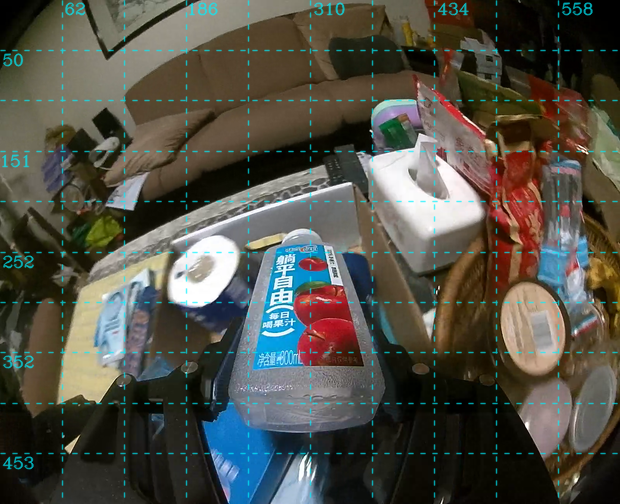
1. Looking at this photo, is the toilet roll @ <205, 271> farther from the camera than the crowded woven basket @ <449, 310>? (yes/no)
Yes
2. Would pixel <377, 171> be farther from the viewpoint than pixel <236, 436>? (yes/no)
Yes
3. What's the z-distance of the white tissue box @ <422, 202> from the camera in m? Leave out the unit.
0.246
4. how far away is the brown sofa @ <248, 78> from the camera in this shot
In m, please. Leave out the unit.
1.056
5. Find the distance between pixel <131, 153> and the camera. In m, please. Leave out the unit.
0.894
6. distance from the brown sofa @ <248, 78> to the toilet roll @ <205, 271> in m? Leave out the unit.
1.330
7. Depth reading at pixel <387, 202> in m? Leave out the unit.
0.286
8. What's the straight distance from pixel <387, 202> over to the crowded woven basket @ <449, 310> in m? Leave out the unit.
0.156
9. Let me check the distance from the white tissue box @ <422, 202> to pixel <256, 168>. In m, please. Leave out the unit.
0.819
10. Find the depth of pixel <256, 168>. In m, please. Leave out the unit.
0.929
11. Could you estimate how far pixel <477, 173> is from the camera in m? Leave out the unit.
0.213
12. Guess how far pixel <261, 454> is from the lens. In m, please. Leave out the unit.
0.117
